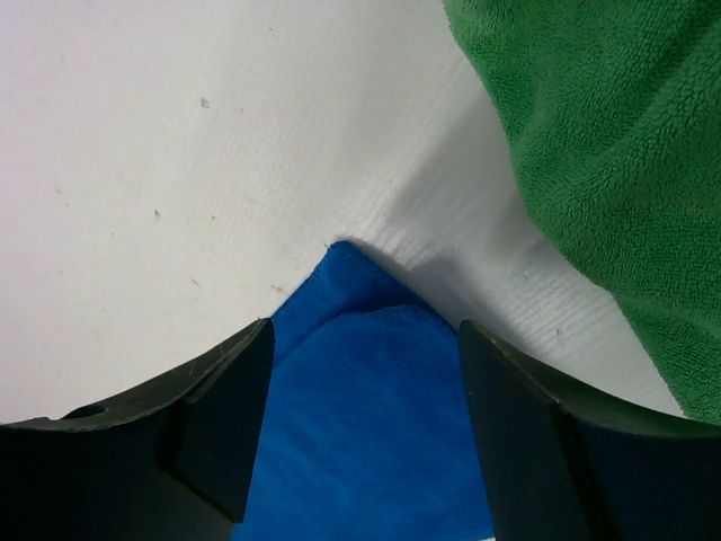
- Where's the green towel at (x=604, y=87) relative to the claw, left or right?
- right
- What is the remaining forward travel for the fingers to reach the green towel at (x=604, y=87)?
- 1.5 centimeters
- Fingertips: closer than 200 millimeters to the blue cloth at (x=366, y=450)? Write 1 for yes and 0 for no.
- 1
